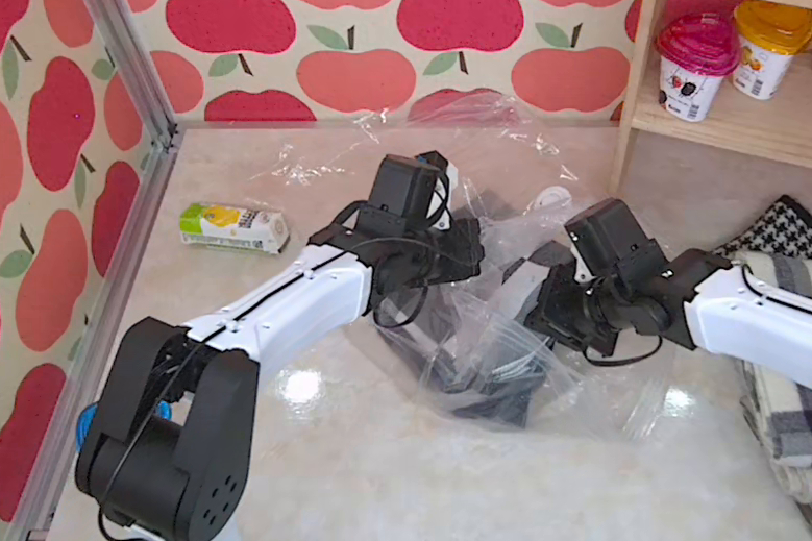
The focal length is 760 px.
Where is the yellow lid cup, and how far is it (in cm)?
(769, 34), 89.5 cm
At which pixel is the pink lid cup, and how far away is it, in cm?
(694, 50), 86.8 cm
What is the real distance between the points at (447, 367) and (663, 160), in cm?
53.1
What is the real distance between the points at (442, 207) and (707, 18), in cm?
37.6
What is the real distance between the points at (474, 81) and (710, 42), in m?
0.432
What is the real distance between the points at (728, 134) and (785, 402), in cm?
31.9
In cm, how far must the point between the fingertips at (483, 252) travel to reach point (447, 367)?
15.2
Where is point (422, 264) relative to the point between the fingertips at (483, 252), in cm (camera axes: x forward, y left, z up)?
-14.1, 6.2, -0.1
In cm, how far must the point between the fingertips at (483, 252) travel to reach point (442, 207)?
15.5
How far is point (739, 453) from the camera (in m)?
0.897
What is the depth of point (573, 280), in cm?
82.5
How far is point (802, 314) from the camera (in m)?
0.571
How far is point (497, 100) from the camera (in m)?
1.234
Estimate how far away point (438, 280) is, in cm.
84.3
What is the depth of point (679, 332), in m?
0.656
